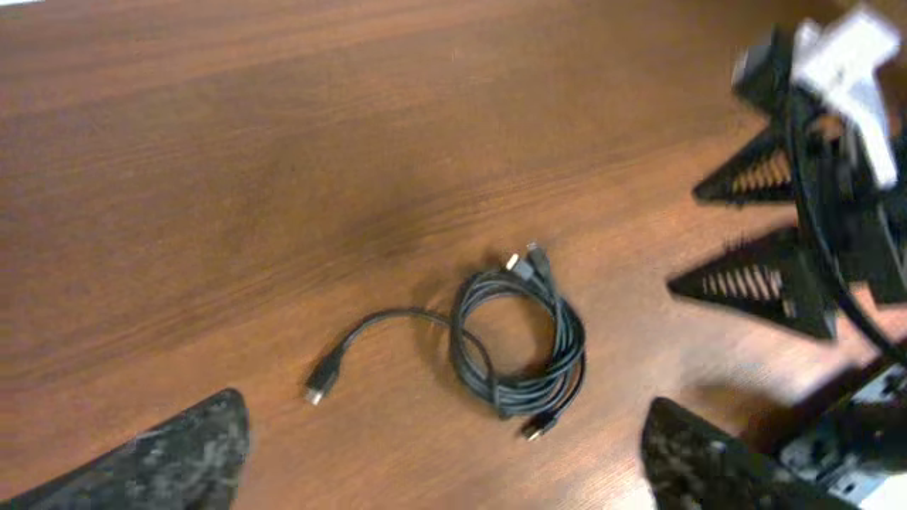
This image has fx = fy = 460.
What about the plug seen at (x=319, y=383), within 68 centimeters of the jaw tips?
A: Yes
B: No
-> A: Yes
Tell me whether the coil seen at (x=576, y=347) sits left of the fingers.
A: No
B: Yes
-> A: No
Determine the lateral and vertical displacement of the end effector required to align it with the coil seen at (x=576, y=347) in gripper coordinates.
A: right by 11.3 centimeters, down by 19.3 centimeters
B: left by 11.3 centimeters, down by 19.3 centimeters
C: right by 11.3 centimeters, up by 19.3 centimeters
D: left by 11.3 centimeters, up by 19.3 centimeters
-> A: right by 11.3 centimeters, down by 19.3 centimeters
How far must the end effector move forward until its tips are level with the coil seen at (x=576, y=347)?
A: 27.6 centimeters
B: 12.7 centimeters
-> A: 27.6 centimeters
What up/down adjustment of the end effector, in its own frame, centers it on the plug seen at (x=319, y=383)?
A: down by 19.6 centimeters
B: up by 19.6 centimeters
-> A: down by 19.6 centimeters
